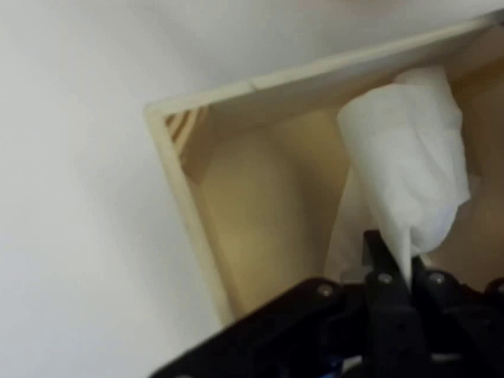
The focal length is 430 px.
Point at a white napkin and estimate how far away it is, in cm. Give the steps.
Position in the image: (405, 157)
Edges: (386, 85), (444, 240)
Apparent size = sqrt((444 - 386)^2 + (240 - 85)^2) = 165 px
Real size: about 5.6 cm
Distance = focal length * real size / apparent size = 430 * 5.6 / 165 = 14.6 cm
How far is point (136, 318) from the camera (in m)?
0.177
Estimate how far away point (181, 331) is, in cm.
18.0
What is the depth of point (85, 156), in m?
0.175
